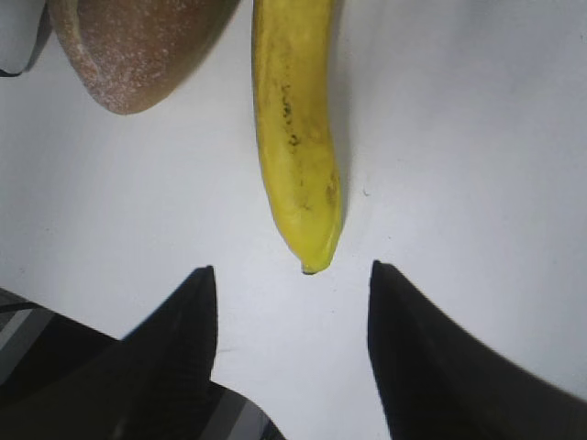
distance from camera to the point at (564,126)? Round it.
Close to 21 cm.

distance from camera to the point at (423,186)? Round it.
Close to 23 cm.

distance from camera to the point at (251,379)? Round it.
Close to 27 cm.

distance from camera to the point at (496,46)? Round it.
Close to 21 cm.

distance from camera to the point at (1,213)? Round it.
Close to 27 cm.

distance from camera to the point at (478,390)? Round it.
Close to 7 cm.

